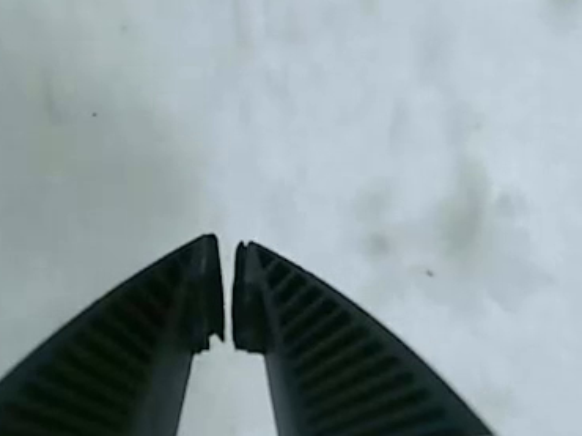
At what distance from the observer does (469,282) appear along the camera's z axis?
0.148 meters

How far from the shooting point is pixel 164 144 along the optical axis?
0.137 m

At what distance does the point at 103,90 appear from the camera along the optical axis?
0.440ft

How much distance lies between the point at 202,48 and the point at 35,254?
5.3cm

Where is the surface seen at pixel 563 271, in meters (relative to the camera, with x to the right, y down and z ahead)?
(0.056, 0.011, 0.148)

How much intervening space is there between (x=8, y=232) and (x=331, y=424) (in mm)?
81

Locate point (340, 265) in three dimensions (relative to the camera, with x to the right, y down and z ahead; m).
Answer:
(0.010, 0.010, 0.145)

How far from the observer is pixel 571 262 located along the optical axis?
0.486 feet

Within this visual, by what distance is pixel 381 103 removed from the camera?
5.44 inches

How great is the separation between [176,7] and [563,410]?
4.54 inches

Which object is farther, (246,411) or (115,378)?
(246,411)

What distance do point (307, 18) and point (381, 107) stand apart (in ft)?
0.074

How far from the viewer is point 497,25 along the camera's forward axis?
13.6 centimetres

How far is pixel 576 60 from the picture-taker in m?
0.138

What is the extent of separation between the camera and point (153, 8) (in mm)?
131

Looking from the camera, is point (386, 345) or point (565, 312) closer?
point (386, 345)

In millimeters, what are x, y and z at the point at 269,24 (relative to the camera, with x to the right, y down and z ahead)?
(-4, -37, 133)

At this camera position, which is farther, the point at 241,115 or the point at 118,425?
the point at 241,115

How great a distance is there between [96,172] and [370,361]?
0.222 feet

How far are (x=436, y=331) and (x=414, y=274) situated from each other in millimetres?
13

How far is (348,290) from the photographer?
5.77 inches
